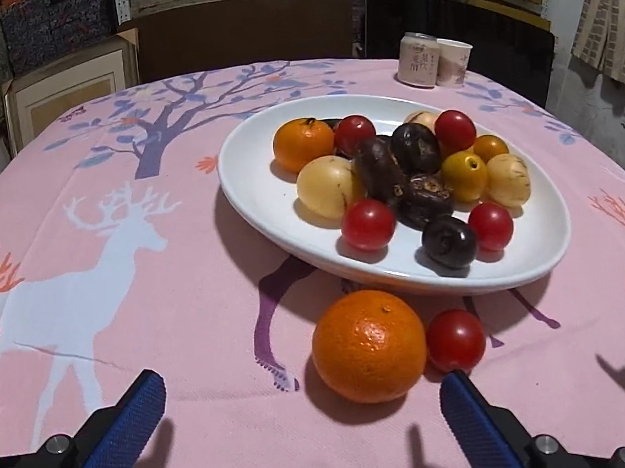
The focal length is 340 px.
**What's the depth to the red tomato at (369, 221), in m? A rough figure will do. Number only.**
0.17

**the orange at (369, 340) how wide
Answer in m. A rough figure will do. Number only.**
0.04

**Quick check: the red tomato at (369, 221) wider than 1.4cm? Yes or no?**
Yes.

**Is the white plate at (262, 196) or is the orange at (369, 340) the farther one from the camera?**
white plate

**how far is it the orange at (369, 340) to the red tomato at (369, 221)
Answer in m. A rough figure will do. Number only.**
0.07

